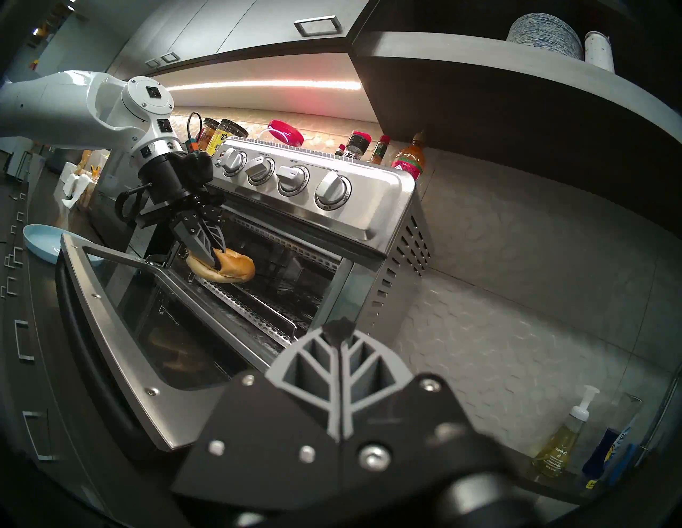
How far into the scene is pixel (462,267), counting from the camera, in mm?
605 millimetres
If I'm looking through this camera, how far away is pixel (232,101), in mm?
1049 millimetres
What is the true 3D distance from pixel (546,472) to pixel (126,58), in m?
2.497 metres
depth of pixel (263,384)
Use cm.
7.4 centimetres
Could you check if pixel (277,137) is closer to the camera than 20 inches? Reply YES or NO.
NO
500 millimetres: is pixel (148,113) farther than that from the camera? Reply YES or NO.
NO
